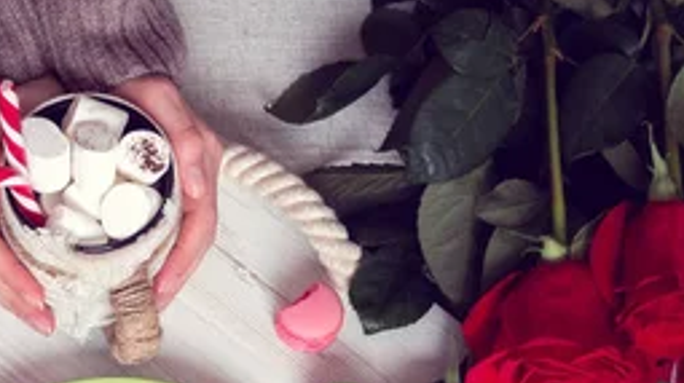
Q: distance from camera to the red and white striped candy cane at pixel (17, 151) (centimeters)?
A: 112.5
